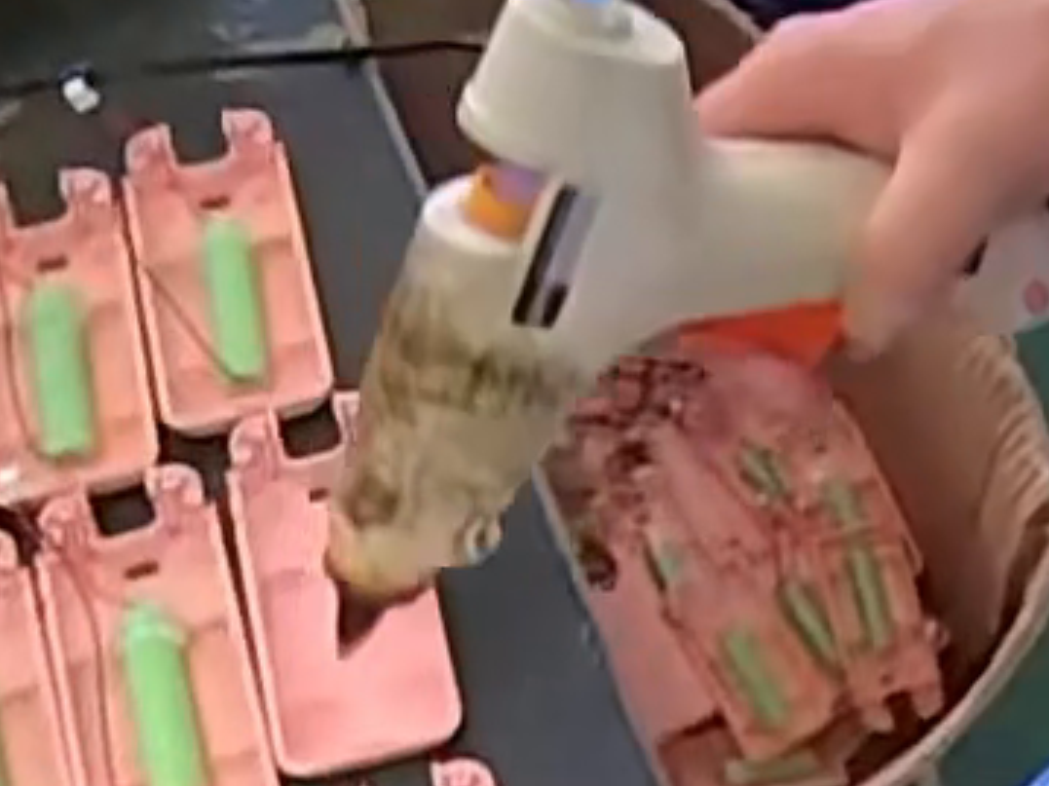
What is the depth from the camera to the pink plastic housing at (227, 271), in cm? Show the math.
Opposite edges: (161, 123), (225, 430)
Actual size across the line of sight ≈ 8.5 cm
Apparent size = sqrt((225 - 161)^2 + (430 - 123)^2) = 314 px
Focal length ≈ 1710 px
Depth = focal length * actual size / apparent size = 1710 * 8.5 / 314 = 46.3 cm
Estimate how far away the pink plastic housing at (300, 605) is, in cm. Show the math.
Opposite edges: (266, 412), (338, 773)
Actual size across the line of sight ≈ 9.2 cm
Apparent size = sqrt((338 - 266)^2 + (773 - 412)^2) = 368 px
Depth = focal length * actual size / apparent size = 1710 * 9.2 / 368 = 42.7 cm
